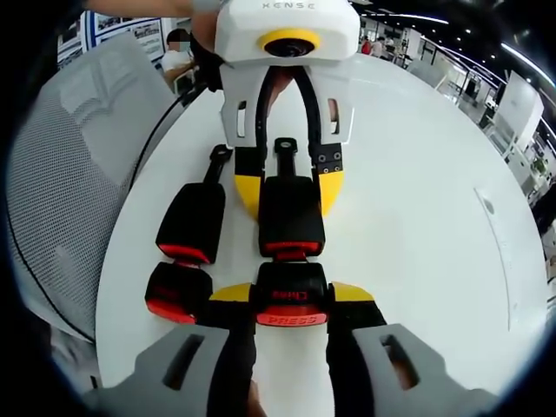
Operator: How far is the spot at pixel 400,277 from where the picture was taken in millimeters?
Robot: 142
Operator: I need to know which of the spot at pixel 151,310 and the spot at pixel 362,261 is farther from the camera.
Robot: spot at pixel 362,261
Operator: How much is the distance from the spot at pixel 151,310 to the spot at pixel 362,261 in millimeters?
Robot: 185
Operator: what is distance of the spot at pixel 152,157 to the camera
(in millimeters)
Robot: 232
Operator: How far into the scene is the spot at pixel 388,113, counting from the camera in millimeters?
Robot: 326
Operator: Check if the spot at pixel 304,318 is closer to camera than the spot at pixel 300,241.
Robot: yes
Operator: What is the direct line distance between the spot at pixel 152,157 and the spot at pixel 388,113 in millimeters?
Robot: 475
